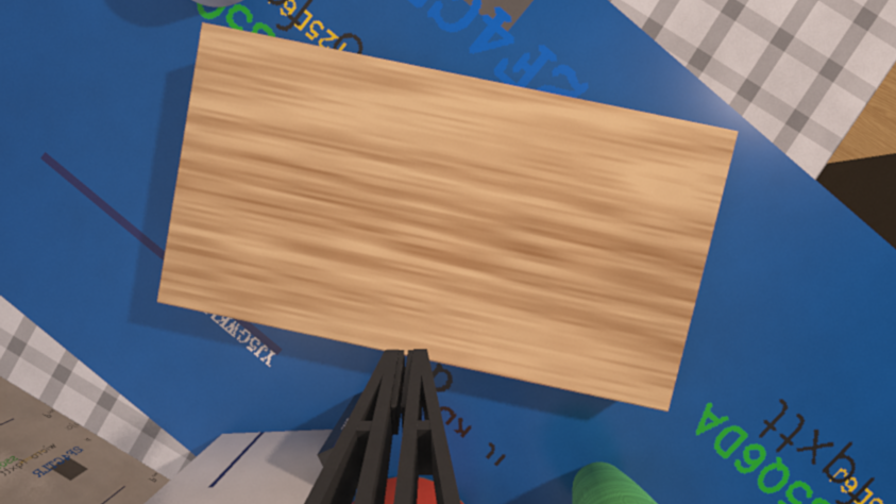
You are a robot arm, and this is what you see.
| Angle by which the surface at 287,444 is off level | 90 degrees |
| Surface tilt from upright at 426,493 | 0 degrees |
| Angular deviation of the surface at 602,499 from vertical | 6 degrees |
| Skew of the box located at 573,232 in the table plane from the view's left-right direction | 12 degrees |
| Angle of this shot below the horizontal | 85 degrees |
